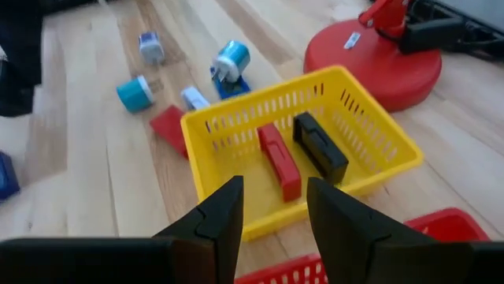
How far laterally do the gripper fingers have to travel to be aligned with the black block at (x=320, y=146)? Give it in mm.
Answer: right by 45 millimeters
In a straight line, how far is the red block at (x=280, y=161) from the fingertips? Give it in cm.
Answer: 9.8 centimeters
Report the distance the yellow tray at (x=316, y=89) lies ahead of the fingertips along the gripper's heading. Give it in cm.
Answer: 14.8 centimeters
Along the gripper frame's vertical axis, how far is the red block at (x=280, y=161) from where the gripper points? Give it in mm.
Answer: down by 30 millimeters
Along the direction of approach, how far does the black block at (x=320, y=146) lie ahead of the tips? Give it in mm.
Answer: 102 millimeters
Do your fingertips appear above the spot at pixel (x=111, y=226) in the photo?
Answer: yes
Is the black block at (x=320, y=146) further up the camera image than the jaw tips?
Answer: yes
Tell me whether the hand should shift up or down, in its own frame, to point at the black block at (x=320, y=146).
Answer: down
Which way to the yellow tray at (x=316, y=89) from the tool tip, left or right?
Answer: right
